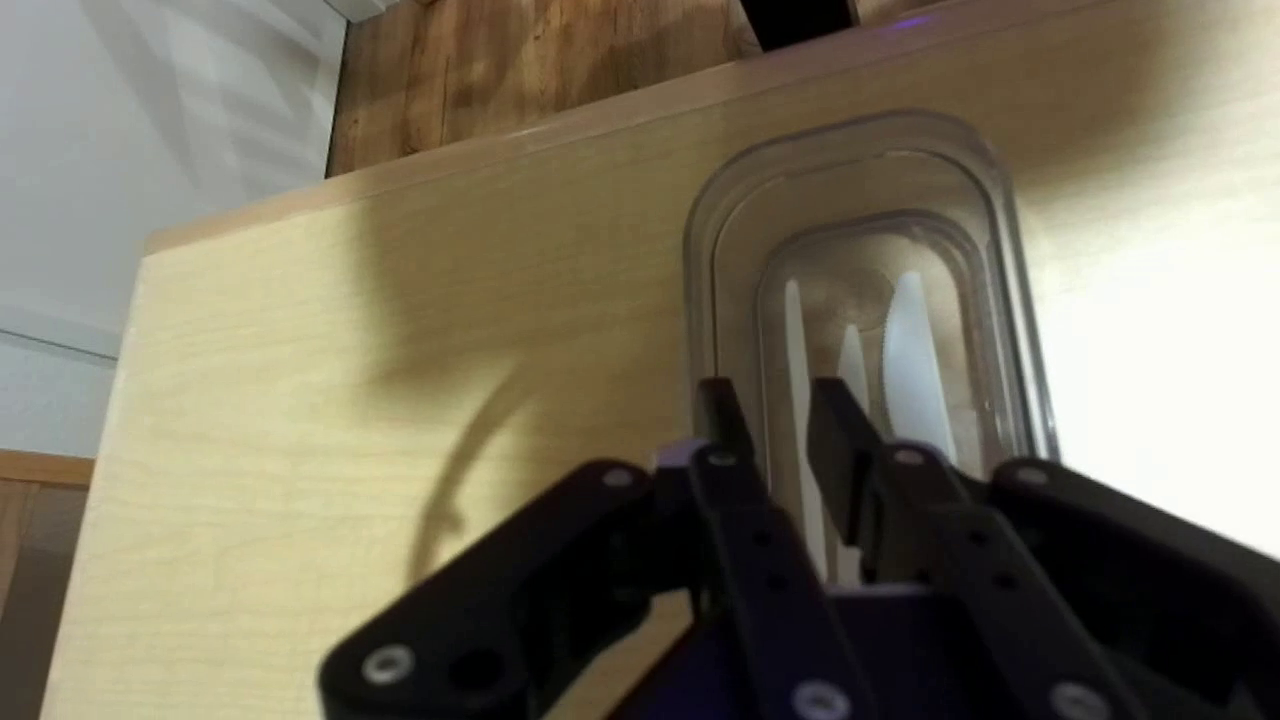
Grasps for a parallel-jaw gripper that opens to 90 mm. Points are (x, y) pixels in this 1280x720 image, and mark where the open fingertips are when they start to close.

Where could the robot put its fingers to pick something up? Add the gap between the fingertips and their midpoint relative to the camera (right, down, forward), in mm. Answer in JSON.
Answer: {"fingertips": [[823, 267], [866, 110]], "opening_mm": 54, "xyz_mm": [63, -55, 230]}

